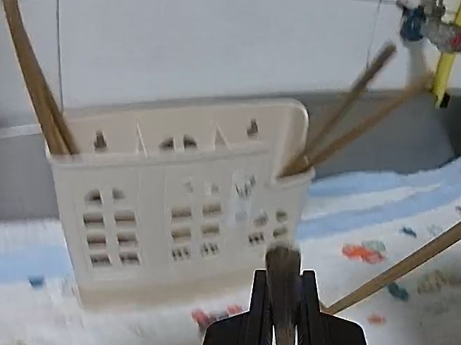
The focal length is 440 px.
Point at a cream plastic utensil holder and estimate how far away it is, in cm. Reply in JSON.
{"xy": [173, 203], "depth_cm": 28.5}
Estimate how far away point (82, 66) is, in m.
0.343
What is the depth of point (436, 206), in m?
0.517
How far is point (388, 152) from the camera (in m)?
0.548
